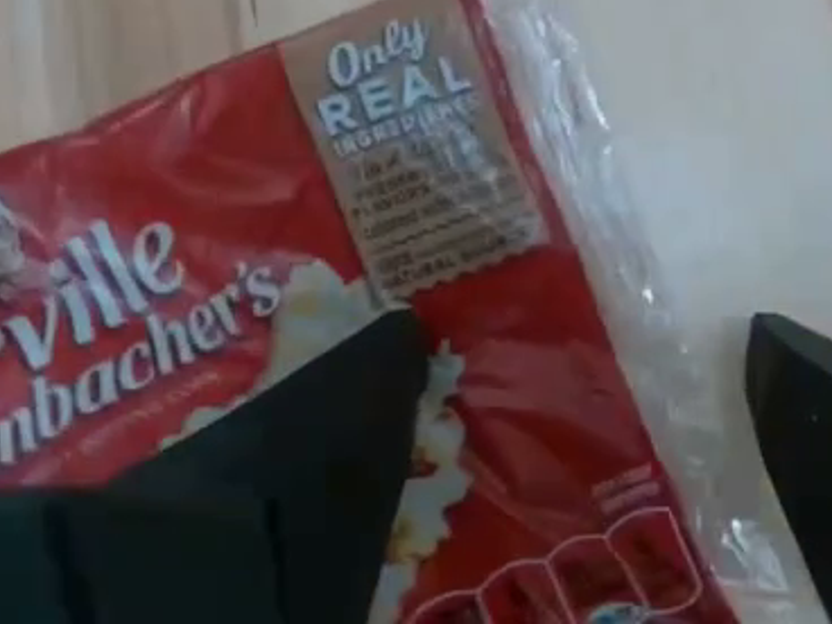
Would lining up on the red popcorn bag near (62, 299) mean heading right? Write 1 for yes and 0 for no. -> 0
